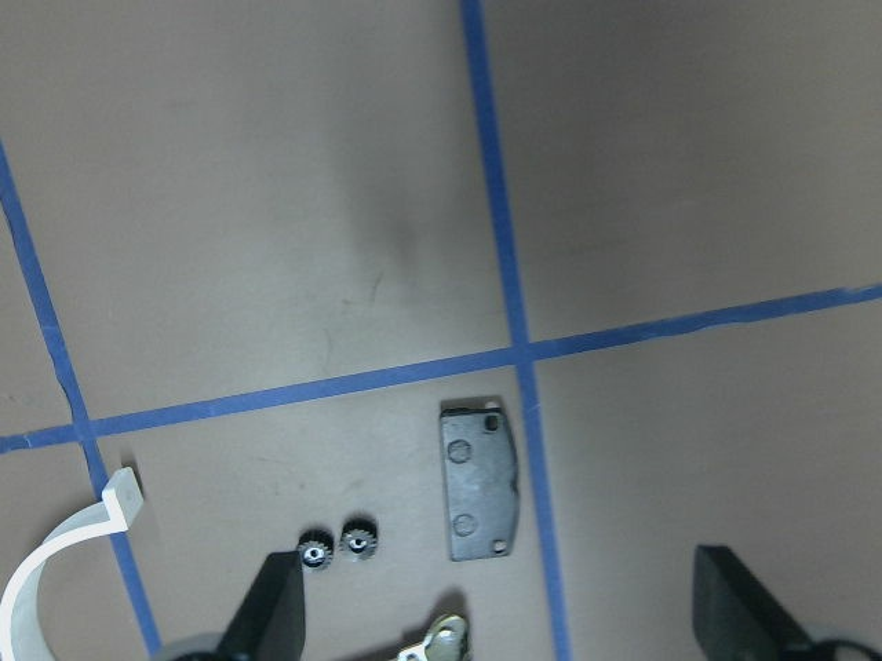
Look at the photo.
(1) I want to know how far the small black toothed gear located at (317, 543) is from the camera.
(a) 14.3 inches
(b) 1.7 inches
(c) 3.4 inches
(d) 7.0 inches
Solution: (a) 14.3 inches
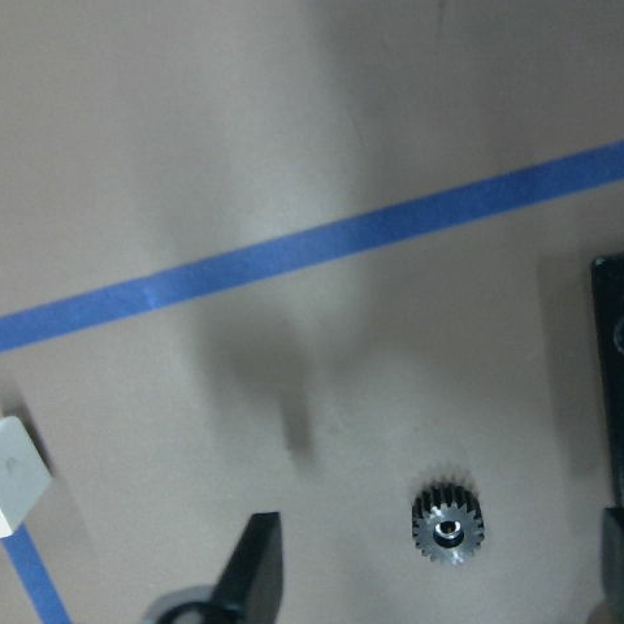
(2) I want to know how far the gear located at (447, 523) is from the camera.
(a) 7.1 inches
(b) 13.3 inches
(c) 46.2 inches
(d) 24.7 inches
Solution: (a) 7.1 inches
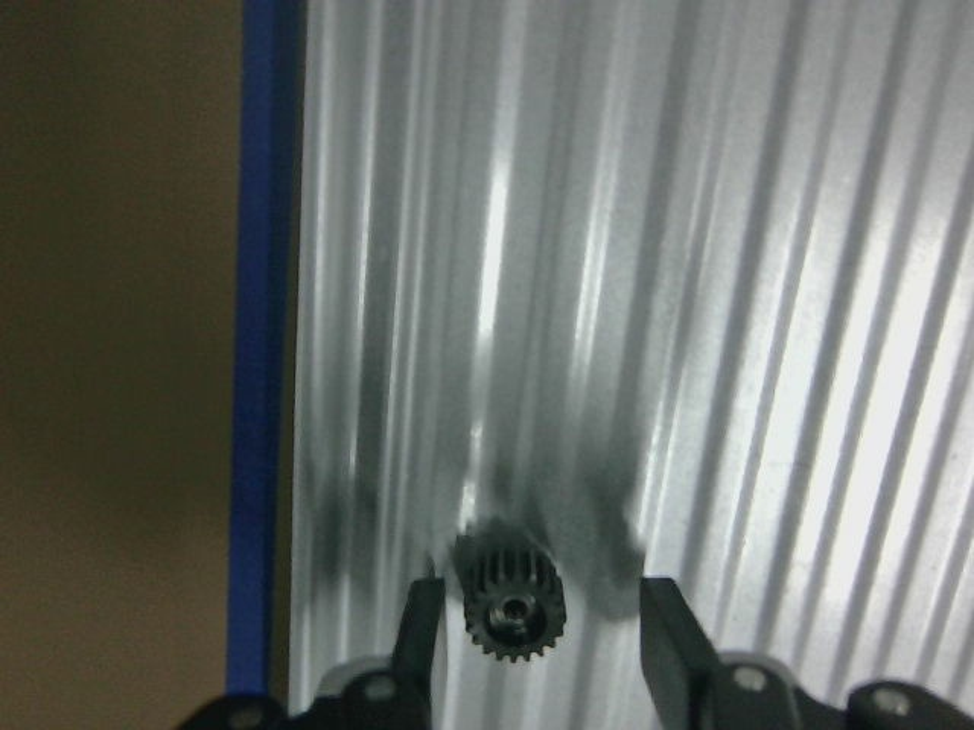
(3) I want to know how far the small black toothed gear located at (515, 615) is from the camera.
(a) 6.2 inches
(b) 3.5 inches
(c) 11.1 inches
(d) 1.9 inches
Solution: (a) 6.2 inches
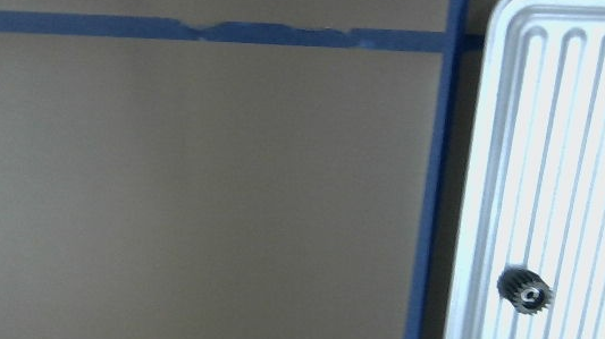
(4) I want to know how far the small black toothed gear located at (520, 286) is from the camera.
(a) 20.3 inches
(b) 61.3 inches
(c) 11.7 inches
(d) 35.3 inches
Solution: (c) 11.7 inches
